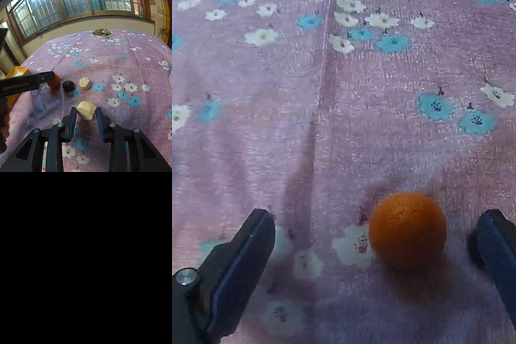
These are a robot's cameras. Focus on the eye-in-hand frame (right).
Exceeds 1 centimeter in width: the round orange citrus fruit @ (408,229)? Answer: Yep.
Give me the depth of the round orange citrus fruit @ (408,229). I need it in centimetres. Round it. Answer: 12
